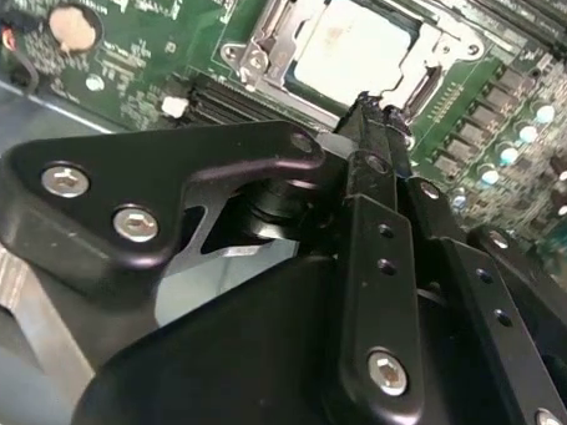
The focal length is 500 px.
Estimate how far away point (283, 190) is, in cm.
10.6
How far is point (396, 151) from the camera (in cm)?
14.0
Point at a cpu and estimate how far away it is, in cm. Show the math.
Position in the image: (347, 46)
Endpoints: (312, 34), (399, 78)
Span in pixels = √((399 - 312)² + (78 - 34)²) = 97 px
Actual span ≈ 4.3 cm
Depth = focal length · actual span / span in pixels = 500 · 4.3 / 97 = 22.2 cm
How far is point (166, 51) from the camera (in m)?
0.227
